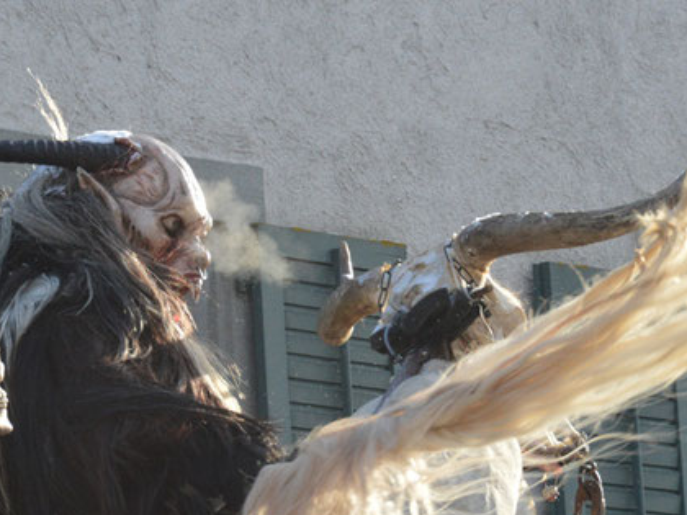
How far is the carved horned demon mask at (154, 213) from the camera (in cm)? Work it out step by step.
Edges: (111, 130), (193, 296)
True span ≈ 29.0 cm
Span in pixels = √((193 - 111)² + (296 - 130)²) = 185 px
Focal length ≈ 4630 px
Distance = focal length · true span / span in pixels = 4630 · 29.0 / 185 = 725.8 cm
